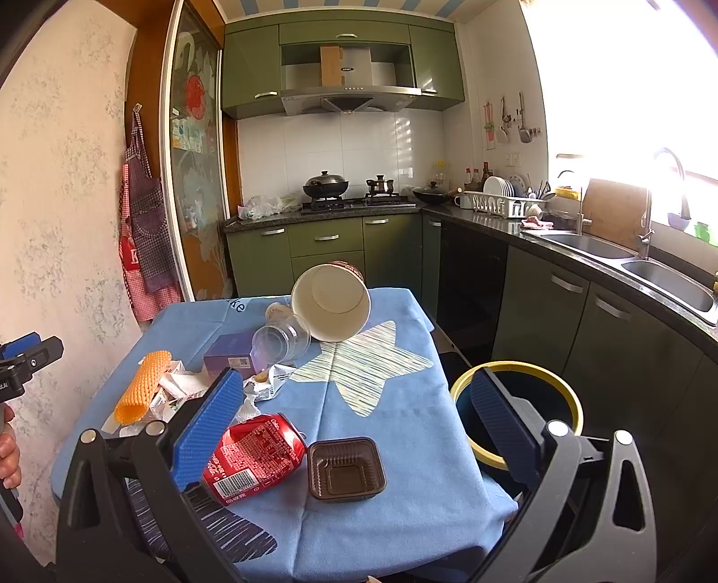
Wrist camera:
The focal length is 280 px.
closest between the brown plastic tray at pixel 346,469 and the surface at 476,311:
The brown plastic tray at pixel 346,469.
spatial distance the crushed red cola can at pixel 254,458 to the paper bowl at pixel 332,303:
12 in.
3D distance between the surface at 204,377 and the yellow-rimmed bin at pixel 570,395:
23 in.
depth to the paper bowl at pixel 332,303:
19 in.
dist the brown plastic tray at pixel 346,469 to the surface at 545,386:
15 in.
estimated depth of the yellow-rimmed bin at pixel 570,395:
13 in.
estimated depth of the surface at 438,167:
81 in.
